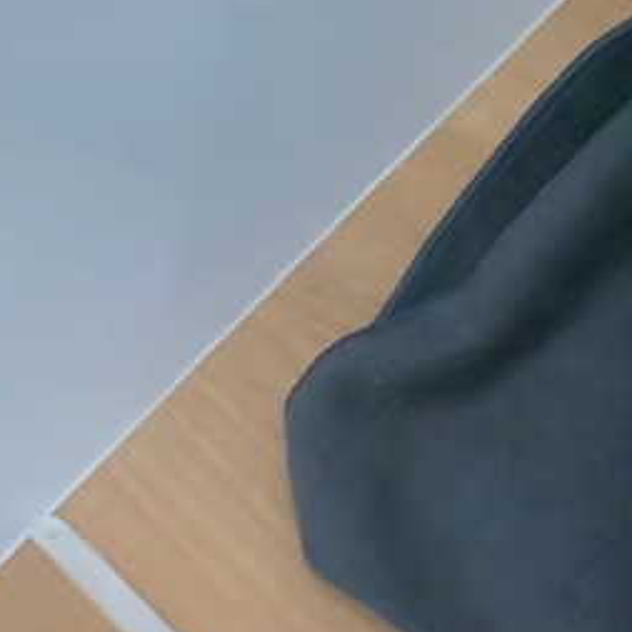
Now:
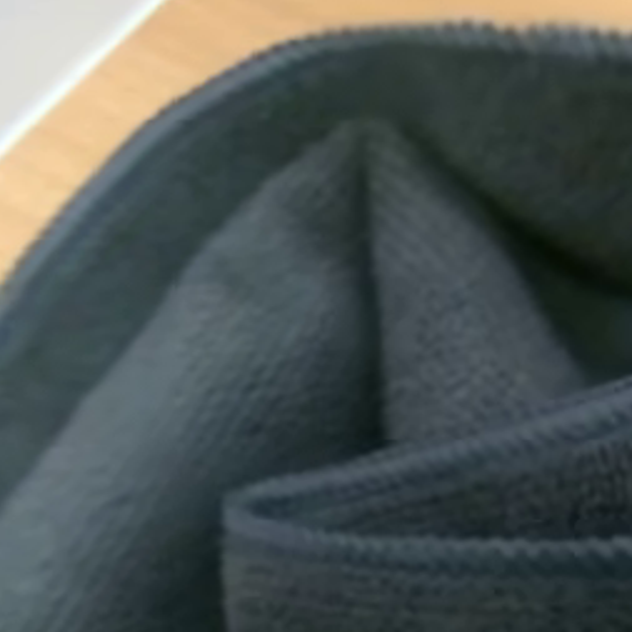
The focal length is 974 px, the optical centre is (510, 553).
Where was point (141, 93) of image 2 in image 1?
[561, 42]
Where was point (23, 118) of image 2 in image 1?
[502, 56]
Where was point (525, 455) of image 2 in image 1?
out of view
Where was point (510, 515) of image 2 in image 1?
out of view
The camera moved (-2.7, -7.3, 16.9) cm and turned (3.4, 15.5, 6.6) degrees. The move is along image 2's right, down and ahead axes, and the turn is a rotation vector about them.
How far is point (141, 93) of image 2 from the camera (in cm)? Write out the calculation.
In image 1: (561, 42)
Lens distortion: small
Without the rotation = (561, 42) rotated by (-3.4, -15.5, -6.6) degrees = (240, 112)
Shift in x = 240 - 141 = 99 px
Pixels from centre = 240 - 510 = -270 px
Depth = (focal length * move right - pixels from centre * move ahead) / shift = (974 * (-2.7) - (-270) * 16.9) / 99 = (-2629.8 - (-4563)) / 99 = 1933.2 / 99 = 19.5 cm
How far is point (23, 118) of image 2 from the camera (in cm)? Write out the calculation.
In image 1: (502, 56)
Lens distortion: too large to triangulate
Estimated depth ≈ 18.4 cm
